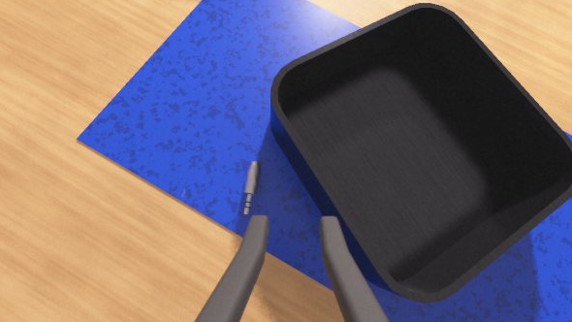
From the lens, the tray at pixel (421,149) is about 7.9 inches away.
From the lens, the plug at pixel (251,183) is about 7.1 inches away.
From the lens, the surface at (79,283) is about 6.6 inches away.
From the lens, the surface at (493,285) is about 7.0 inches away.
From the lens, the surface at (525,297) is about 6.9 inches away.
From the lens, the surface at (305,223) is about 7.2 inches away.
